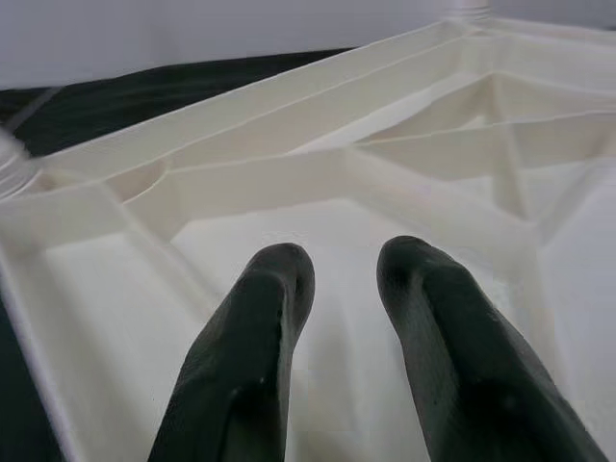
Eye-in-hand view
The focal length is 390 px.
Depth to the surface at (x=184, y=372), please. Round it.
6cm
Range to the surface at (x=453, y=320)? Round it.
6cm
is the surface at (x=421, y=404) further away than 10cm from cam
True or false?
false
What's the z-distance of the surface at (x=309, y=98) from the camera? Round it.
24cm
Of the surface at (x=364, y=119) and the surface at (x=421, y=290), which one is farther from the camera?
the surface at (x=364, y=119)
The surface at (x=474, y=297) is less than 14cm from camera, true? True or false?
true
